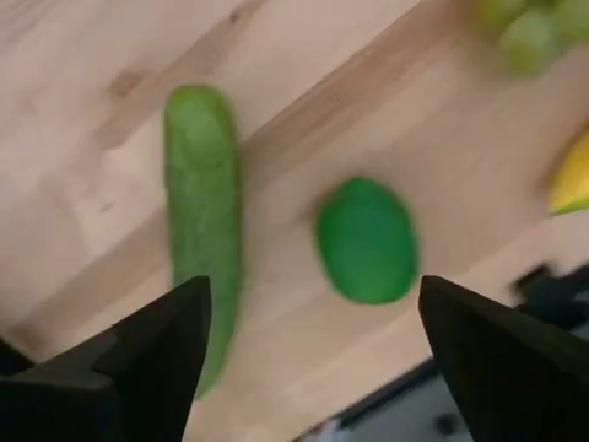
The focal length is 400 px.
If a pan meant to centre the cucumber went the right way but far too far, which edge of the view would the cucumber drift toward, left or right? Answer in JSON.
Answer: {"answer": "right"}
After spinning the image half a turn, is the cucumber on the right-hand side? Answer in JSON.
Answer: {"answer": "yes"}
